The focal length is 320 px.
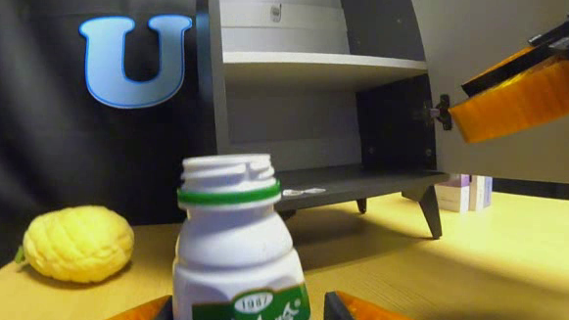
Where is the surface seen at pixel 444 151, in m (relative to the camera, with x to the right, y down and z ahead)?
(0.258, -0.014, 0.459)

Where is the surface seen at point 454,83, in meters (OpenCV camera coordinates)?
(0.264, -0.128, 0.417)

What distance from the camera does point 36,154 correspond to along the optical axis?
62.3 centimetres

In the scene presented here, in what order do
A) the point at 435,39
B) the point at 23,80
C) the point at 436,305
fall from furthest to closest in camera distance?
the point at 23,80 → the point at 435,39 → the point at 436,305

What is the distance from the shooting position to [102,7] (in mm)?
666

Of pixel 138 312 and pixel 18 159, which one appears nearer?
pixel 138 312

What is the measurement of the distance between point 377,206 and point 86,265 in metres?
0.662

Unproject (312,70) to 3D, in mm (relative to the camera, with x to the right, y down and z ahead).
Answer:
(44, -147, 440)

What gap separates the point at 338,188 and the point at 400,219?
291 mm

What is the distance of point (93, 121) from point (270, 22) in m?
0.519

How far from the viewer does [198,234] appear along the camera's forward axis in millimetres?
106

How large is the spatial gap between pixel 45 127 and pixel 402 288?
0.861 meters

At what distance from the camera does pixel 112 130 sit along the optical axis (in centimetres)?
70.0

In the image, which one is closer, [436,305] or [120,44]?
[436,305]

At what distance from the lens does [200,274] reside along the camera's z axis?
0.102 metres

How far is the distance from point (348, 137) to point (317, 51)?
0.235 m

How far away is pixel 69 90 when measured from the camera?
64.9 cm

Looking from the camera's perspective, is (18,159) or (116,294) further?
(18,159)

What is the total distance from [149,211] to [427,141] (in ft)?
2.181

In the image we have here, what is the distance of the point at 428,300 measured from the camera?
12.60 inches

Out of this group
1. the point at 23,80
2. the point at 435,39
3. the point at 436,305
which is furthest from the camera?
the point at 23,80

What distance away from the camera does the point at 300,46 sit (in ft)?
2.190

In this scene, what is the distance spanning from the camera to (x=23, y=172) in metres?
0.610
